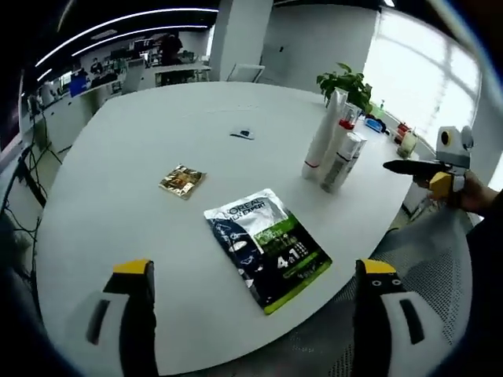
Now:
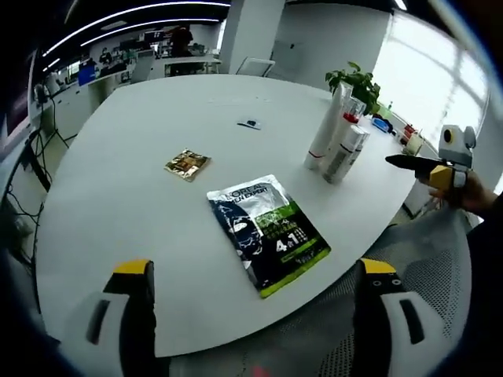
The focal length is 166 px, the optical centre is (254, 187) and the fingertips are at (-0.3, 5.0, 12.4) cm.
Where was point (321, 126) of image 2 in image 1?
[317, 134]
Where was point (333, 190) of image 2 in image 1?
[331, 199]
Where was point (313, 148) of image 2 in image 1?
[310, 158]
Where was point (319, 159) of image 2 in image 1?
[316, 169]
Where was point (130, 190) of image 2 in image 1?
[125, 210]
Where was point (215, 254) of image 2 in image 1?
[216, 272]
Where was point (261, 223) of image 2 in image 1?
[261, 240]
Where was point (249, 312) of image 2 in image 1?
[253, 329]
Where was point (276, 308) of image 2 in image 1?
[280, 323]
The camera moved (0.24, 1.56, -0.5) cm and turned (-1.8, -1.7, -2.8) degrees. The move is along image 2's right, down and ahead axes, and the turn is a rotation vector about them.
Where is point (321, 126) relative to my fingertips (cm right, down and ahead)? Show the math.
In image 1: (317, 134)
Lens distortion: too large to triangulate
Depth: about 27.0 cm
Right of the camera: about 12.2 cm
Down from the camera: about -11.2 cm
From the fingertips = (right, down, depth) - fingertips = (12.2, -11.2, 27.0) - (-0.3, 5.0, 12.4) = (12.5, -16.2, 14.6) cm
Between the fingers? no
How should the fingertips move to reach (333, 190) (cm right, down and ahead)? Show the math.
In image 1: (331, 199)
Lens distortion: small
Without the rotation = (331, 199) rotated by (1.8, 1.7, 2.8) degrees = (336, 198)
Parallax in y = 198 - 190 = 8 px, too small to triangulate
Depth: about 30.0 cm
Right of the camera: about 15.5 cm
Down from the camera: about 0.5 cm
From the fingertips = (right, down, depth) - fingertips = (15.5, 0.5, 30.0) - (-0.3, 5.0, 12.4) = (15.8, -4.5, 17.6) cm
Between the fingers? no
